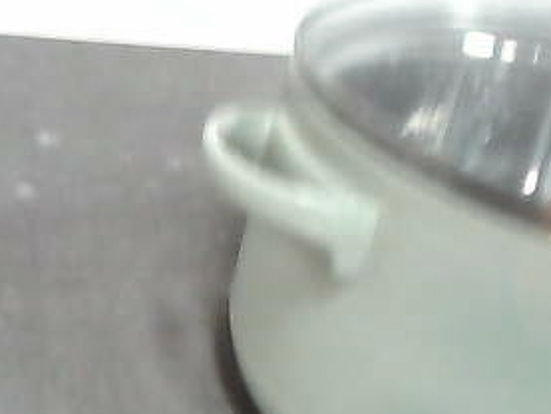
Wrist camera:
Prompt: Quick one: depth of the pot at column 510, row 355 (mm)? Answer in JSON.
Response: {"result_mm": 248}

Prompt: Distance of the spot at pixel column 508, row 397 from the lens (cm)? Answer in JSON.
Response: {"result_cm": 25.2}

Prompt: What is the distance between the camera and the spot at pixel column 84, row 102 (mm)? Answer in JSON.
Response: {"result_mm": 621}

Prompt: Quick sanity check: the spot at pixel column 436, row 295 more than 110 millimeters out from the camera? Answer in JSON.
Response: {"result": true}

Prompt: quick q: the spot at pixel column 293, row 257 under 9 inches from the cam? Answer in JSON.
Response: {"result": false}

